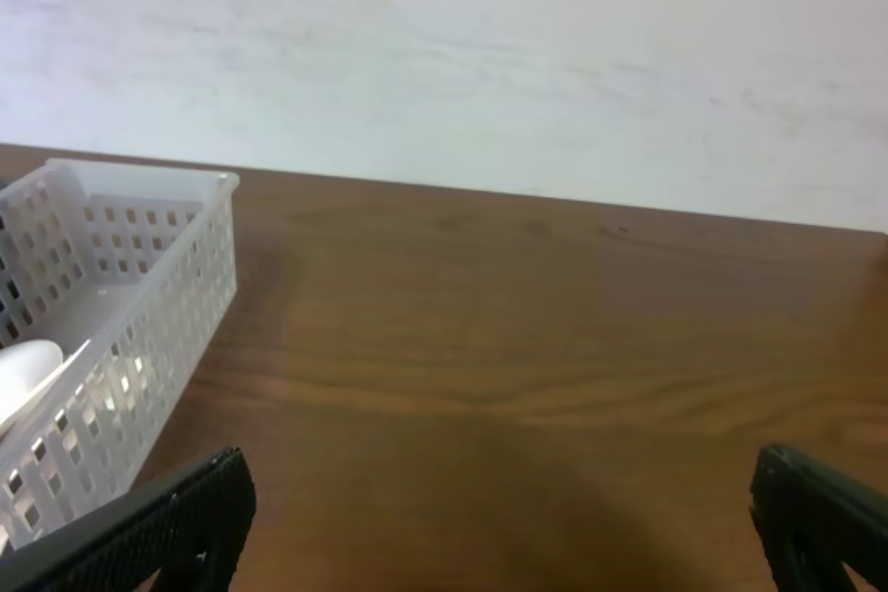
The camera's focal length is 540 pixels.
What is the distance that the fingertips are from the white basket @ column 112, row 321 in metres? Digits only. 0.214
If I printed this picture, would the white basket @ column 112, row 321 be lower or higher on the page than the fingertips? higher
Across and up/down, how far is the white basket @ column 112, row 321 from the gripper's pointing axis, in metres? left by 0.165; down by 0.035
